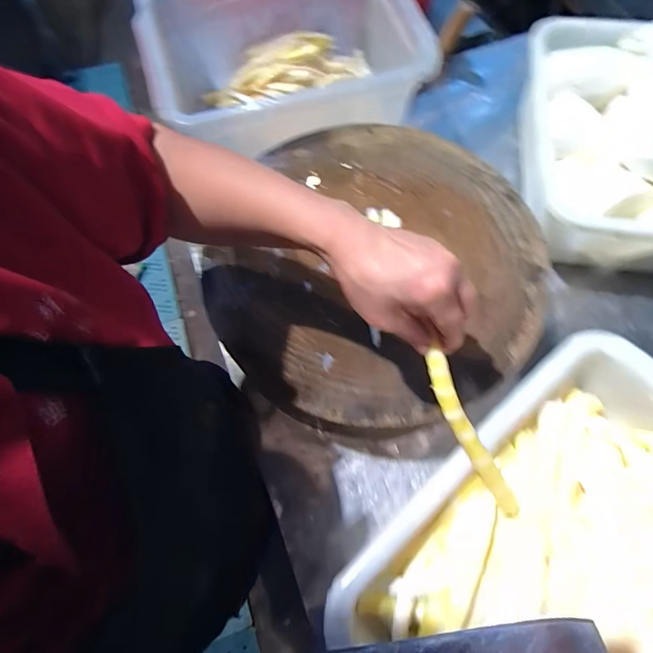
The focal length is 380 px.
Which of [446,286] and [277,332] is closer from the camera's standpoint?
[446,286]

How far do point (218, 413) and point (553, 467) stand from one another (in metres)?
0.331

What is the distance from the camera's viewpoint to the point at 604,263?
0.542 meters

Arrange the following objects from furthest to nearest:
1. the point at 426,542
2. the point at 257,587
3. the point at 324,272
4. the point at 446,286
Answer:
the point at 257,587 > the point at 324,272 > the point at 426,542 > the point at 446,286

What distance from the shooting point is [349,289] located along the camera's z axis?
27.8cm

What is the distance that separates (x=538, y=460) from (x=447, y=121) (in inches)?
25.52

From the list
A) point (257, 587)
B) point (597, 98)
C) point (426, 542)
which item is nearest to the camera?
point (426, 542)

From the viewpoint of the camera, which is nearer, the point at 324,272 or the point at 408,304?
the point at 408,304

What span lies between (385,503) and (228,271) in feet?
1.091

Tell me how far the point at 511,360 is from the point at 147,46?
65.3 centimetres

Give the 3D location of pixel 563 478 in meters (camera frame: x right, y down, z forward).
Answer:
(0.233, 0.149, 0.377)

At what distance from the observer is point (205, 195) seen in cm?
29.5

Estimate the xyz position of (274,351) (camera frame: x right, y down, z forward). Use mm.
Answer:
(-59, 28, 433)

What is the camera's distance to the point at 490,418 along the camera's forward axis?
38.2 cm

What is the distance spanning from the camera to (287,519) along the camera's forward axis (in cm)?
44.2

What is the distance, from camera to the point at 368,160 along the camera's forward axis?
514mm

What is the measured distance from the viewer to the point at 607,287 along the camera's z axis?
0.566m

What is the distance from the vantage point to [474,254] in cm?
45.9

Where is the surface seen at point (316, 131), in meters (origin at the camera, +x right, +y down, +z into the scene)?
(-0.014, -0.267, 0.526)

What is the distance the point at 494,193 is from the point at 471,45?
1.623 ft

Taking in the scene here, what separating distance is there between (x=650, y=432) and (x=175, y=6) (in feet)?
2.687

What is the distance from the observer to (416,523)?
0.349m

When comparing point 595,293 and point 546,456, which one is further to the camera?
point 595,293
